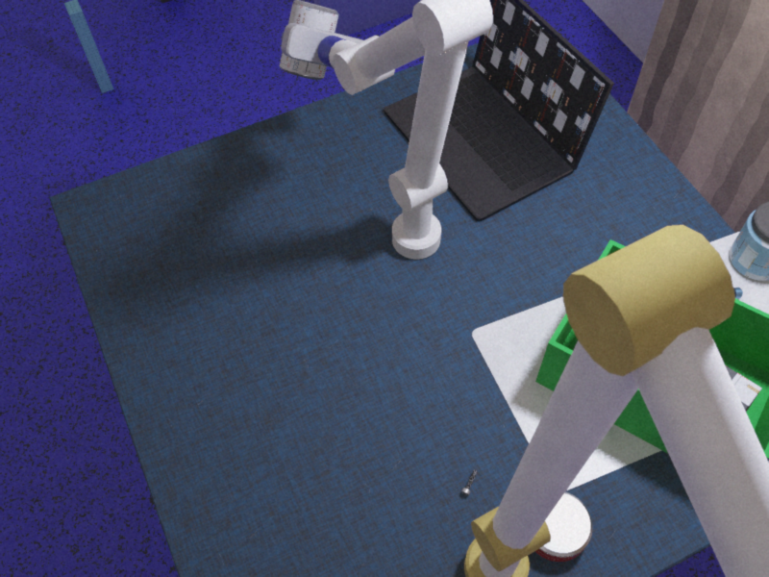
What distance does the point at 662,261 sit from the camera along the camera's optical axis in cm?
41.5

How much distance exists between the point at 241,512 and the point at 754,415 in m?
0.729

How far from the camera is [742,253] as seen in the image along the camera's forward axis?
124.2cm

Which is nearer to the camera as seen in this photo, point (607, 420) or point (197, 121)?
point (607, 420)

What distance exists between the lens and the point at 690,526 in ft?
3.491

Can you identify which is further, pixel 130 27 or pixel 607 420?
pixel 130 27

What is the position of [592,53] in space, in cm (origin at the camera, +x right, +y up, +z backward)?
(65.5, 73.9, -253.1)

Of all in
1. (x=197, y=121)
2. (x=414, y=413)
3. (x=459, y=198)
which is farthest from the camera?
(x=197, y=121)

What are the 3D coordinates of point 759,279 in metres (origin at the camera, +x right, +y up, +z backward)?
(0.586, 0.014, -1.256)

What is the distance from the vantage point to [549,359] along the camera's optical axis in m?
1.108

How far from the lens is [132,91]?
97.33 inches

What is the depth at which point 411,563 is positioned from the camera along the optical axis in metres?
1.045

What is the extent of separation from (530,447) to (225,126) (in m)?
1.932

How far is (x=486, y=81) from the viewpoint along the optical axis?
4.902ft

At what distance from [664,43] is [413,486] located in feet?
4.034

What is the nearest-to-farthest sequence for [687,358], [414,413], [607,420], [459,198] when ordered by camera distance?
[687,358]
[607,420]
[414,413]
[459,198]

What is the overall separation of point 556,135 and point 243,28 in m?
1.561

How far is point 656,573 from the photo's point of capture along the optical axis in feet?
3.391

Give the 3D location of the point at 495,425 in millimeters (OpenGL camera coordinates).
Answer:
(158, -195, -1144)

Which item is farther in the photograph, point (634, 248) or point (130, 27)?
point (130, 27)

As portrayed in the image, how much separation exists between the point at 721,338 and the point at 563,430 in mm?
715

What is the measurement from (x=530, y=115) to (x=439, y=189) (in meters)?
0.336

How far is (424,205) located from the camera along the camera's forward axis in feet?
3.957
